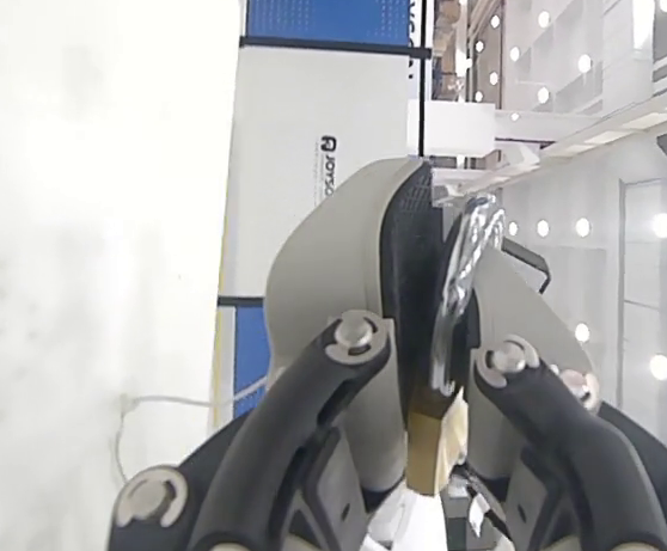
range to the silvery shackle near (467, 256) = 11.2 centimetres
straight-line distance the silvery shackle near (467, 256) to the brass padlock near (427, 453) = 4.1 centimetres
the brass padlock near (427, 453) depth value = 11.8 centimetres
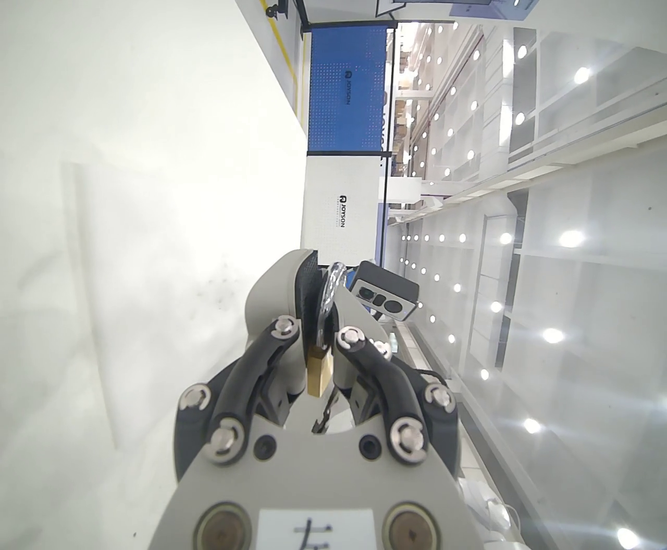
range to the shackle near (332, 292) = 11.5 centimetres
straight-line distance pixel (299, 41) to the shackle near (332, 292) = 377.6 centimetres
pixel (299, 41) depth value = 273.2 centimetres
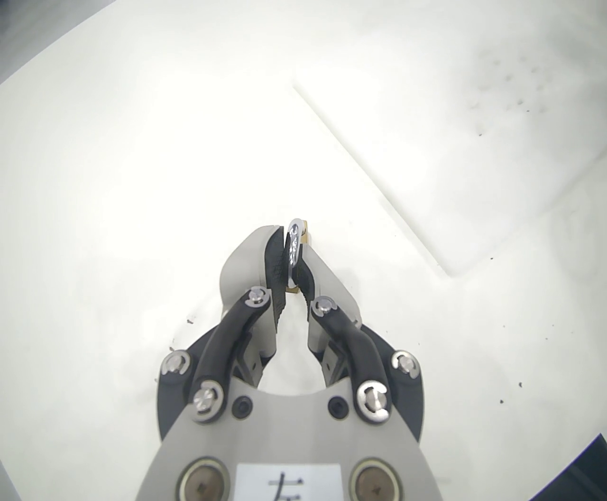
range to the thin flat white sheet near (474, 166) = 16.8 centimetres
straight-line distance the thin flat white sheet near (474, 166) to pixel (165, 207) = 24.4 centimetres
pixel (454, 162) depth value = 16.9 centimetres
